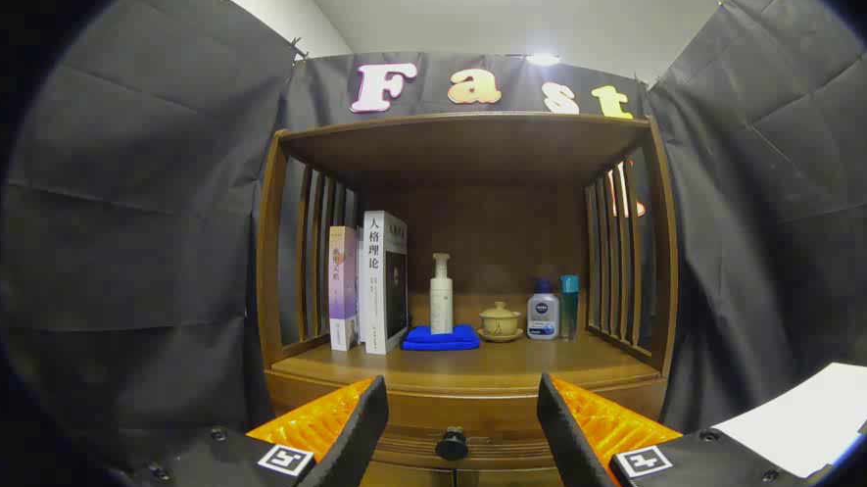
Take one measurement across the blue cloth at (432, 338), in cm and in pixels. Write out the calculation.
True size ~ 12.7 cm
Opposite edges: (403, 340), (477, 336)
Size in pixels = sqrt((477 - 403)**2 + (340 - 336)**2) = 74 px
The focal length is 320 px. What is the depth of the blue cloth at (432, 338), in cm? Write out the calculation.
Distance = focal length * true size / size in pixels = 320 * 12.7 / 74 = 54.9 cm
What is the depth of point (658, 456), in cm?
5.9
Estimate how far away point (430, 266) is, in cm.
70.2
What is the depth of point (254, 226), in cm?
84.3
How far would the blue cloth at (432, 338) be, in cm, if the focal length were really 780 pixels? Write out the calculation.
Distance = focal length * true size / size in pixels = 780 * 12.7 / 74 = 133.9 cm
